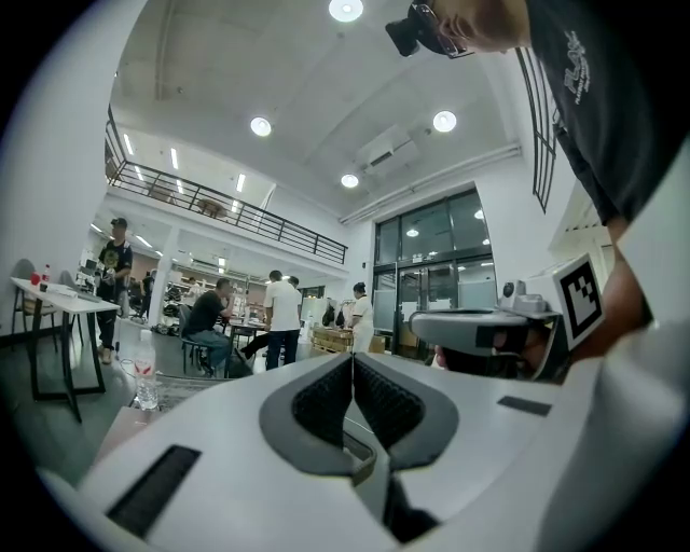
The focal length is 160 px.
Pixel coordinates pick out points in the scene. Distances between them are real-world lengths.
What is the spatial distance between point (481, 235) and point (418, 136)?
121.17 inches

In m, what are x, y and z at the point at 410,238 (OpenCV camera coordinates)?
(1.920, -1.148, 4.770)

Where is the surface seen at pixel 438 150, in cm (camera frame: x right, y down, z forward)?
(255.4, -356.2, 357.2)

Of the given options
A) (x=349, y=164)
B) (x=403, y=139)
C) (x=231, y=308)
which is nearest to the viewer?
(x=231, y=308)

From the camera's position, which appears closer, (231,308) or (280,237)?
(231,308)

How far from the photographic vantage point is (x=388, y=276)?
5.045m

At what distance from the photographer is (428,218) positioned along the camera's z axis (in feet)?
14.572

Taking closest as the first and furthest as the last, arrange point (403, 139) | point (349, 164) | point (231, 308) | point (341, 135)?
point (231, 308) → point (403, 139) → point (341, 135) → point (349, 164)

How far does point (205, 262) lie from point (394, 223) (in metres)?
7.753

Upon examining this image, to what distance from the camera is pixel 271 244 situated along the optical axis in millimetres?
4091

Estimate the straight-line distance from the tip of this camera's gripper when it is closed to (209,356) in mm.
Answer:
2433

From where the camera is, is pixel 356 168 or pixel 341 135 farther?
pixel 356 168

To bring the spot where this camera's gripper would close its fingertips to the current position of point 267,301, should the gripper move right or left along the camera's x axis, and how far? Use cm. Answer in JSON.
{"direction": "left", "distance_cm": 98.4}

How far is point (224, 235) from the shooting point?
10.954 feet

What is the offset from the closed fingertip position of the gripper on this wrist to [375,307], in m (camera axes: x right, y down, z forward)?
(0.883, 0.973, 5.006)

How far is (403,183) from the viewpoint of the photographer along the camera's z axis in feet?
15.075

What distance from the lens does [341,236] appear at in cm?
625.2

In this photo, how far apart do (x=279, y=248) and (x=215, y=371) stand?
332.5 centimetres

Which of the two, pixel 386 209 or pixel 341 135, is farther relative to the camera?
pixel 386 209

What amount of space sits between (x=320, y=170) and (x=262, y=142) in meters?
2.143

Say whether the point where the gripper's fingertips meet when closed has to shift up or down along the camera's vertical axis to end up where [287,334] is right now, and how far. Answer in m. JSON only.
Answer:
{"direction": "down", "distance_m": 0.707}

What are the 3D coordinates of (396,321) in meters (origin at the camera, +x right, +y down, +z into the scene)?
(1.360, 1.298, 4.390)

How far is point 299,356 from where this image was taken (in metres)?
3.347

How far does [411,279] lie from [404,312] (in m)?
0.920

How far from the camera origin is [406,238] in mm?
4854

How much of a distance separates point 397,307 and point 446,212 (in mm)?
3063

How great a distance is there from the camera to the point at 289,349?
1.960 metres
